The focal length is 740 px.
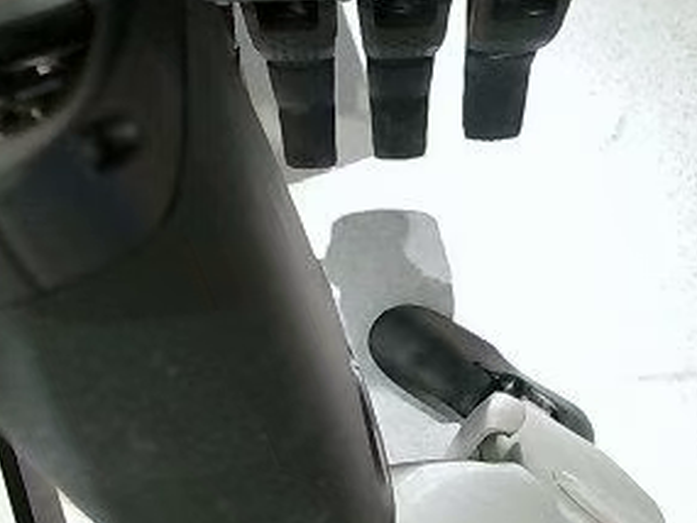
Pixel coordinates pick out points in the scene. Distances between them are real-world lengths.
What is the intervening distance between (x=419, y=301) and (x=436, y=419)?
4.10 inches

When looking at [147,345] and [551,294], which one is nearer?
[147,345]

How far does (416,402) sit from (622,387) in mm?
172

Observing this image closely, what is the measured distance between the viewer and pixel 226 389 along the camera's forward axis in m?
0.064

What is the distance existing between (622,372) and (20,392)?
0.620 meters

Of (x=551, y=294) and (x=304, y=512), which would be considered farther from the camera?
(x=551, y=294)

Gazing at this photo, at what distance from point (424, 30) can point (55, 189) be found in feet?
0.396

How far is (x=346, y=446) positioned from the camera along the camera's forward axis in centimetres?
8.0

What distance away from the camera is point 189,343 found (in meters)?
0.059

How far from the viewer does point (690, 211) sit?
61.0 centimetres

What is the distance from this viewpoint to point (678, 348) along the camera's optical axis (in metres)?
0.608

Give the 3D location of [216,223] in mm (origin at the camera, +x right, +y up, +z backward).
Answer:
(-10, 3, -57)

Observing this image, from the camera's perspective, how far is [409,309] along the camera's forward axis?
25.57 inches

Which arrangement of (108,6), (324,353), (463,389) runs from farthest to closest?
(463,389), (324,353), (108,6)

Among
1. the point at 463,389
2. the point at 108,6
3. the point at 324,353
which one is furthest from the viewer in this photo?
the point at 463,389

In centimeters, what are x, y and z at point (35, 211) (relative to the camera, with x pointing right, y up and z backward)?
(-2.0, 0.3, -4.7)

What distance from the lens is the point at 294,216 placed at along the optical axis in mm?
72

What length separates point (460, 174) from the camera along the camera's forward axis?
650 millimetres

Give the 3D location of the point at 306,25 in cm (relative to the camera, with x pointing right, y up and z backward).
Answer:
(-0.8, 4.5, -14.4)

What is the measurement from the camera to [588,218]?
62.5cm

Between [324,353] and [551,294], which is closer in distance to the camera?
[324,353]
